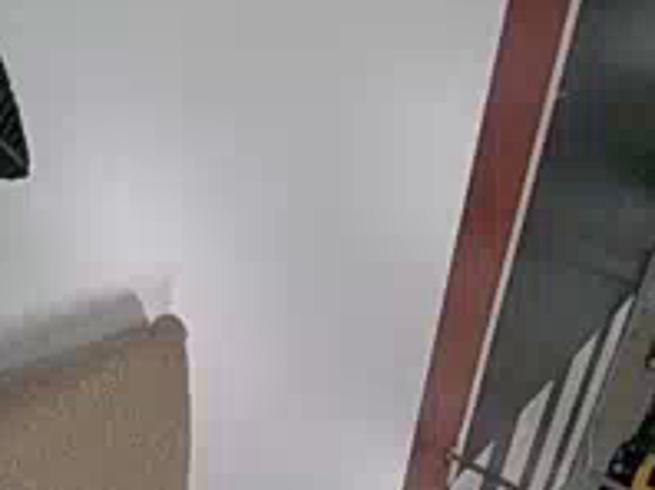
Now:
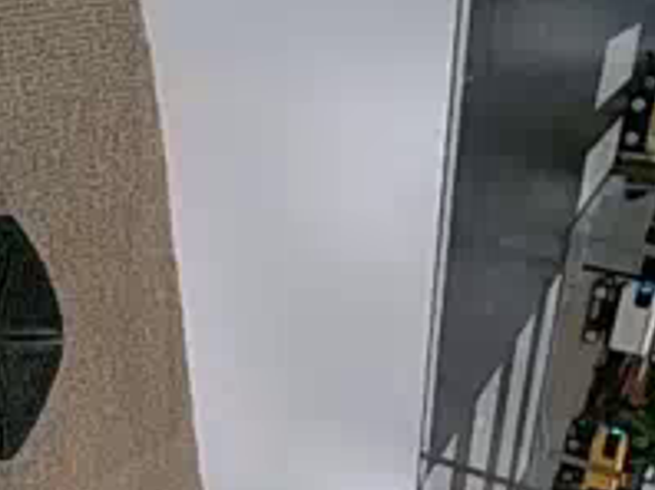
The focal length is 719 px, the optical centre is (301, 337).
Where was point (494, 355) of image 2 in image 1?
[550, 366]
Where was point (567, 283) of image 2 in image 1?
[639, 306]
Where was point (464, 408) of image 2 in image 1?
[507, 416]
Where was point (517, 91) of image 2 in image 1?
[616, 108]
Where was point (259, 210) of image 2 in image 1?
[256, 301]
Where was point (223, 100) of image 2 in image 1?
[231, 225]
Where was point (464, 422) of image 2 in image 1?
[505, 429]
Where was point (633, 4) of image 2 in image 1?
out of view
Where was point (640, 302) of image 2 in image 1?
out of view
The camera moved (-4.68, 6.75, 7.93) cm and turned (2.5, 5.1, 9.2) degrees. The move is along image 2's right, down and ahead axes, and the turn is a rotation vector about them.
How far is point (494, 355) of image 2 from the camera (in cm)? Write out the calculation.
Same point in image 1: (550, 366)
Lens distortion: small
Corrected for the turn = (550, 366) rotated by (-2.5, -5.1, -9.2) degrees = (485, 362)
Parallax in x = 485 - 494 = -9 px, too small to triangulate
Depth ≈ 462.1 cm
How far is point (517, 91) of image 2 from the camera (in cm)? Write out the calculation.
Same point in image 1: (616, 108)
Lens distortion: small
Corrected for the turn = (616, 108) rotated by (-2.5, -5.1, -9.2) degrees = (503, 109)
Parallax in y = 109 - 91 = 18 px
Pixels from centre = 109 - 337 = -228 px
Depth = (focal length * move down - pixels from centre * move ahead) / parallax = (719 * 6.75 - (-228) * 7.93) / 18 = (4853.25 - (-1808.04)) / 18 = 6661.29 / 18 = 370.1 cm
